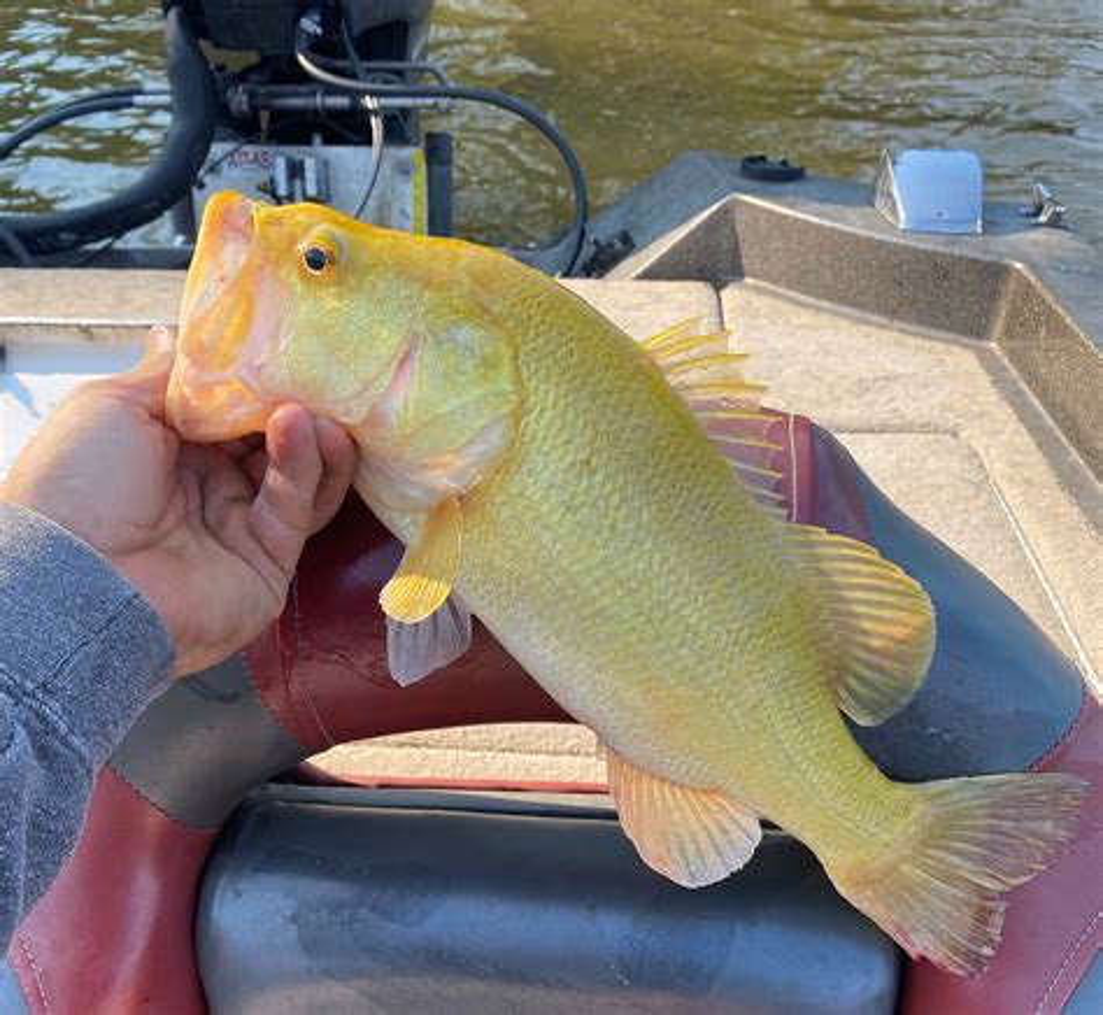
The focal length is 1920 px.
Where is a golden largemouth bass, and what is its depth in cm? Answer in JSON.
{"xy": [615, 557], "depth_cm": 65.5}
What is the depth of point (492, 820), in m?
0.79
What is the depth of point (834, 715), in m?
0.68
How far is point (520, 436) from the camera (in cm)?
65.1
